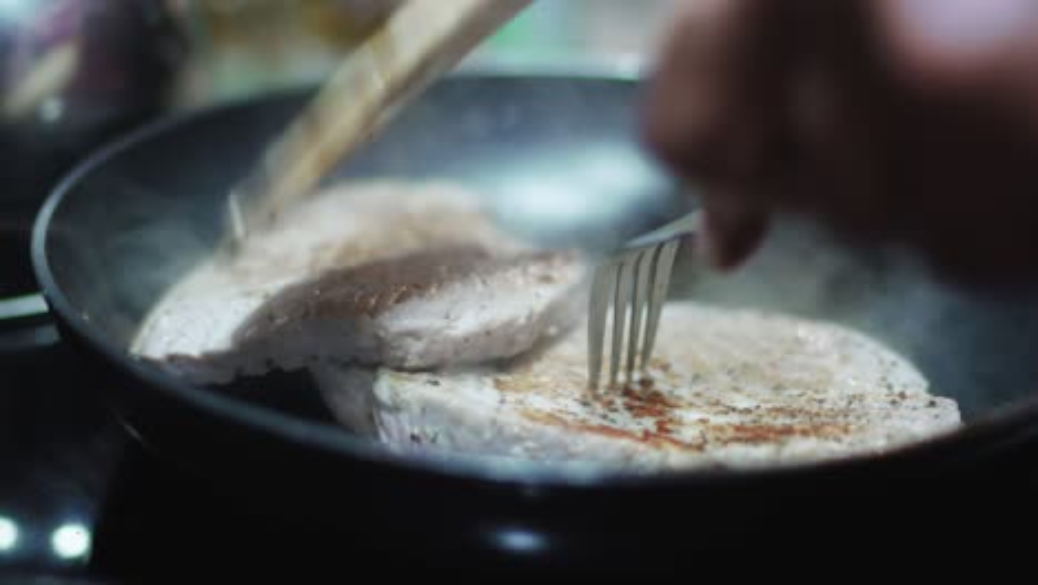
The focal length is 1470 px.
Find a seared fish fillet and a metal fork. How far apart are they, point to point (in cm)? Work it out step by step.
Seared fish fillet: pixel (670, 408), depth ≈ 33.9 cm
Metal fork: pixel (633, 300), depth ≈ 35.3 cm
Gap in the image plane ≈ 2.6 cm
Depth gap = 35.3 - 33.9 = 1.4 cm
Total distance = sqrt(gap in the image plane^2 + depth gap^2) = sqrt(2.6^2 + 1.4^2) = 3.0 cm
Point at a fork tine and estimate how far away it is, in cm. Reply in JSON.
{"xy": [637, 306], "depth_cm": 35.2}
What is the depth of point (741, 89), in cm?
25.4
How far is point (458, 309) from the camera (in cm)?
35.7
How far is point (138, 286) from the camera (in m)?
0.406
